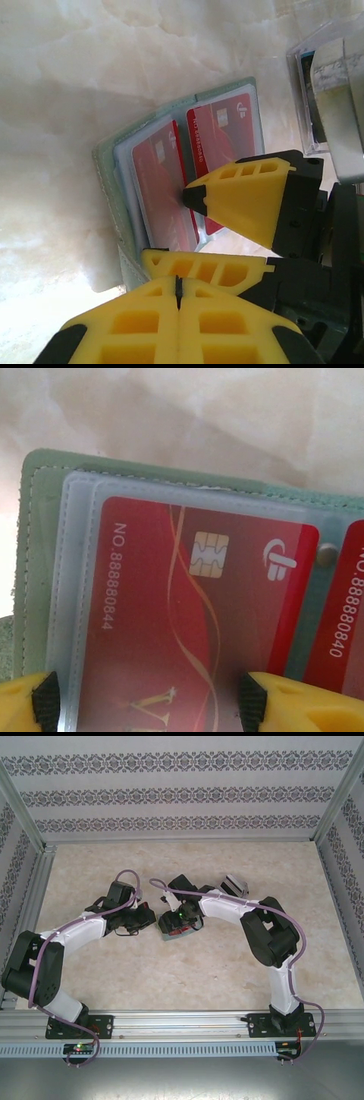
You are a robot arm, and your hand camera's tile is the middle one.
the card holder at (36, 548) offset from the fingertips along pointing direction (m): 0.01
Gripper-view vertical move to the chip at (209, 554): up
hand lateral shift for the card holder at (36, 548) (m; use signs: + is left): +0.03
